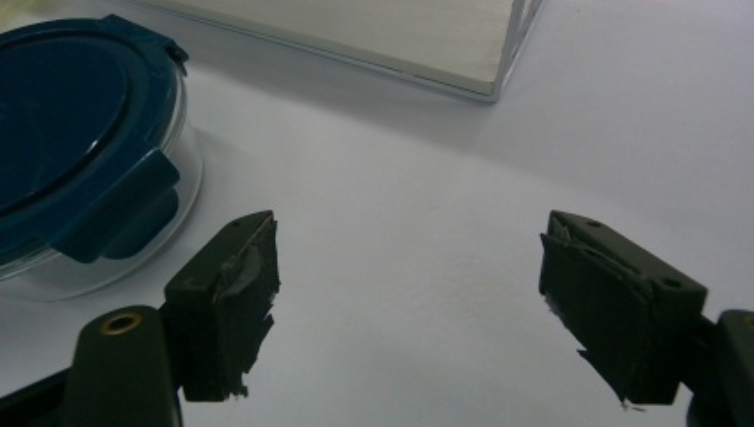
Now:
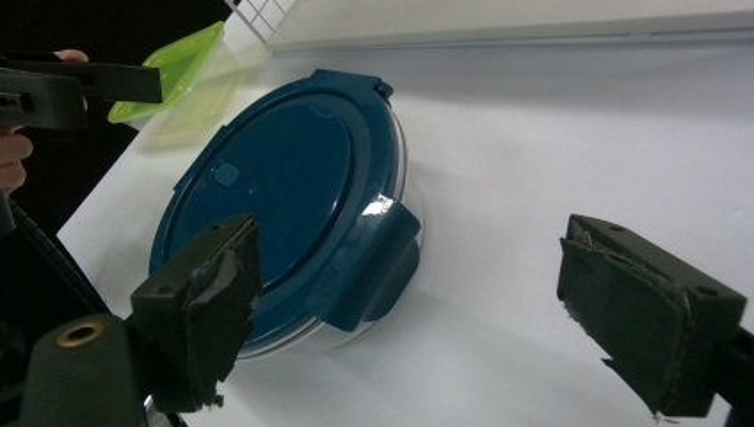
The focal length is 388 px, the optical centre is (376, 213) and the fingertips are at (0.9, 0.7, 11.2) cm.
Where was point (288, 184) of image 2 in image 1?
[46, 116]
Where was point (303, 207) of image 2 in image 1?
[57, 141]
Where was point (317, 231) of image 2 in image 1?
[69, 165]
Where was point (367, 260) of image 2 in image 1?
[114, 196]
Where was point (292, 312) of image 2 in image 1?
[20, 237]
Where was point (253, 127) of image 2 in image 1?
[18, 51]
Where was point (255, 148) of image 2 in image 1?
[11, 73]
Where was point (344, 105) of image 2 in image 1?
[130, 56]
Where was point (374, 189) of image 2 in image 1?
[138, 135]
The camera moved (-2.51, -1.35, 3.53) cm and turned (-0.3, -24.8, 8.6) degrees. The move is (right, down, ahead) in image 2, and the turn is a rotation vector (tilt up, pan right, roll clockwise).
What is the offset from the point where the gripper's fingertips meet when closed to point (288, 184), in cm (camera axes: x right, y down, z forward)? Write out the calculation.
Same point in image 1: (46, 116)
Lens distortion: small, but the shift is too small to rely on once the turn is undone
Estimated depth ≈ 17.2 cm
Right of the camera = (x − centre x) × depth ÷ focal length = (288 − 376) × 17.2 ÷ 388 = -3.9 cm
Down from the camera = (y − centre y) × depth ÷ focal length = (184 − 213) × 17.2 ÷ 388 = -1.3 cm
From the fingertips = (right, down, depth) − fingertips = (-3.9, -1.3, 17.2) − (0.9, 0.7, 11.2) = (-4.8, -2.0, 6.0) cm
Would the fingertips close on that exact spot? no
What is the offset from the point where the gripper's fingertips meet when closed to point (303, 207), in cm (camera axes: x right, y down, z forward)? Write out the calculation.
Same point in image 1: (57, 141)
Lens distortion: small, but the shift is too small to rely on once the turn is undone
Estimated depth ≈ 16.0 cm
Right of the camera = (x − centre x) × depth ÷ focal length = (303 − 376) × 16.0 ÷ 388 = -3.0 cm
Down from the camera = (y − centre y) × depth ÷ focal length = (207 − 213) × 16.0 ÷ 388 = -0.2 cm
From the fingertips = (right, down, depth) − fingertips = (-3.0, -0.2, 16.0) − (0.9, 0.7, 11.2) = (-3.9, -0.9, 4.8) cm
Would the fingertips close on that exact spot? no
